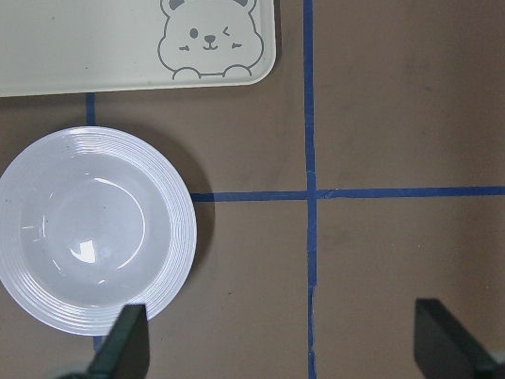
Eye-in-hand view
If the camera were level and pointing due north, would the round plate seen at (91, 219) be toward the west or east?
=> west
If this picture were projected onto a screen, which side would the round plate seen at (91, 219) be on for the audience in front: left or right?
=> left
